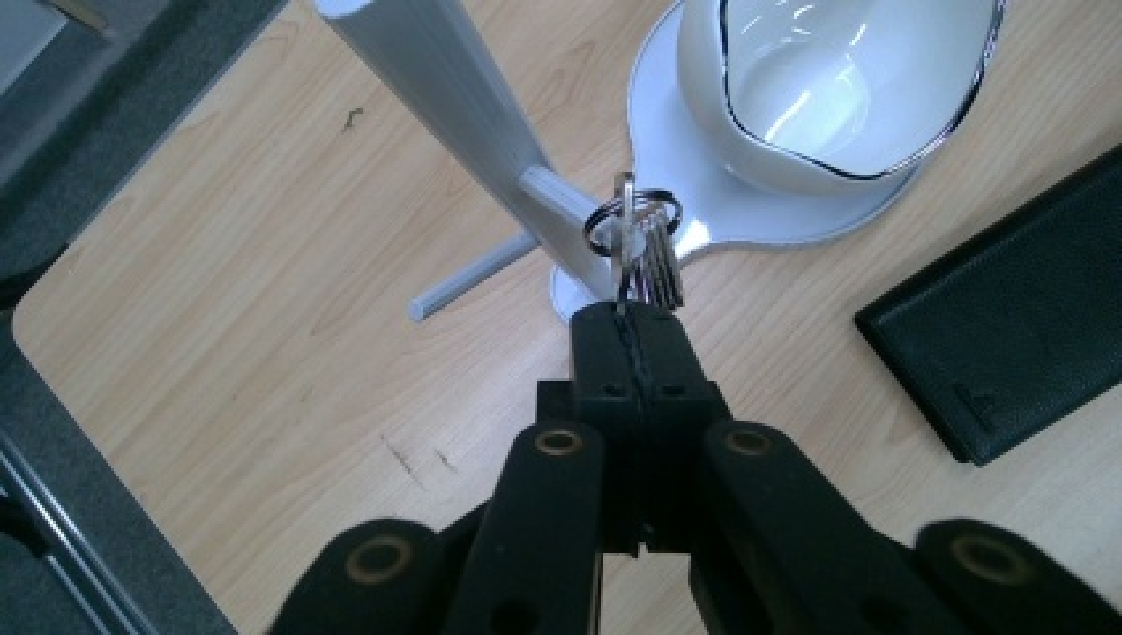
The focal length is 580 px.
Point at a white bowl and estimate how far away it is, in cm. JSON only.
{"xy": [832, 85], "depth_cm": 30.9}
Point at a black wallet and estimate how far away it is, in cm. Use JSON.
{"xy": [996, 332], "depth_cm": 28.5}
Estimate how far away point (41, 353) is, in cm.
39.5
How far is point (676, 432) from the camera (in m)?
0.080
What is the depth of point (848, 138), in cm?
30.5
